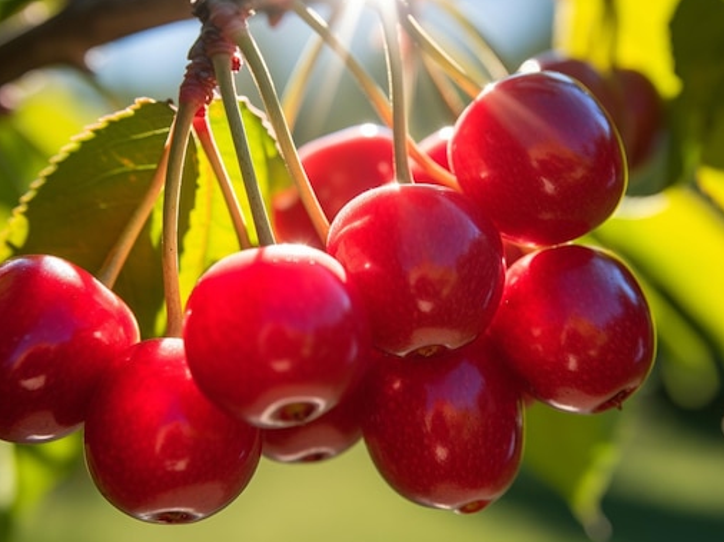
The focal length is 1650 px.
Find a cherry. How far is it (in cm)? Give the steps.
Position in the image: (165, 439)
Edge pixels: (113, 368), (216, 511)
Span in pixels = √((216 - 113)² + (511 - 368)²) = 176 px
Actual span ≈ 2.0 cm
Depth = focal length · actual span / span in pixels = 1650 · 2.0 / 176 = 18.8 cm
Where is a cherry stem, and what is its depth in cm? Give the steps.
Position in the image: (173, 218)
Edge pixels: (168, 335), (179, 106)
Span in pixels = √((179 - 168)² + (335 - 106)²) = 229 px
Actual span ≈ 2.7 cm
Depth = focal length · actual span / span in pixels = 1650 · 2.7 / 229 = 19.5 cm
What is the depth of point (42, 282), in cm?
19.0
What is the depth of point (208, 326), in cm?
17.8
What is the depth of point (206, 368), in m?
0.178
